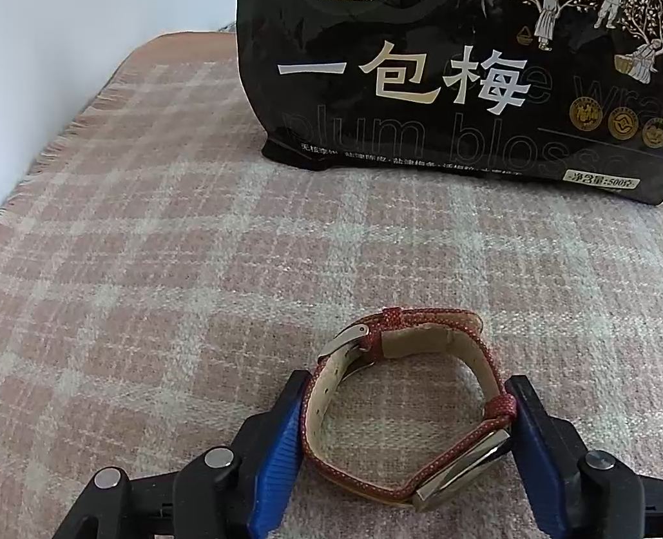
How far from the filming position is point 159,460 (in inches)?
4.12

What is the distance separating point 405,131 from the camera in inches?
6.82

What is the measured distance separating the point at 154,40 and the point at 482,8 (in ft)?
1.12

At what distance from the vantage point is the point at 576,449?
0.07m

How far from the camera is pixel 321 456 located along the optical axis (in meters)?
0.10

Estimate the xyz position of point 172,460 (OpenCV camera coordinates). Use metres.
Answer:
(-0.051, 0.056, 0.105)

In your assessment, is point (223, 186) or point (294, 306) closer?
point (294, 306)

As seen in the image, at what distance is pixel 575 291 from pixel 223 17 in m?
0.59

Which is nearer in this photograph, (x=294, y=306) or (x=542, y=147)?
(x=294, y=306)

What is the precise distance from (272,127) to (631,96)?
0.573 feet

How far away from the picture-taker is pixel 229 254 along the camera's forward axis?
157 mm

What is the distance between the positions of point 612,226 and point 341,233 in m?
0.13

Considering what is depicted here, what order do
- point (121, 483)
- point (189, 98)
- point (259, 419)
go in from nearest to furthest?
point (121, 483)
point (259, 419)
point (189, 98)

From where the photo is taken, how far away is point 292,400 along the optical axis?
0.10m

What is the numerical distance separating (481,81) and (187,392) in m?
0.17

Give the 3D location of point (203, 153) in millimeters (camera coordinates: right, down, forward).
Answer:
(-73, -63, 207)

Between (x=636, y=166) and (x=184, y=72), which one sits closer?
(x=636, y=166)

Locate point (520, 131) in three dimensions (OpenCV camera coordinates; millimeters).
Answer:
(84, -65, 160)

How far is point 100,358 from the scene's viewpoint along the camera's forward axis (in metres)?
0.13

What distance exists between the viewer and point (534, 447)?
0.08m

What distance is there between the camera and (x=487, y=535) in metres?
0.08

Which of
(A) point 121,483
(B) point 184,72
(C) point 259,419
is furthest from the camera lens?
(B) point 184,72

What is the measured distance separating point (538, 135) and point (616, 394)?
0.12 metres
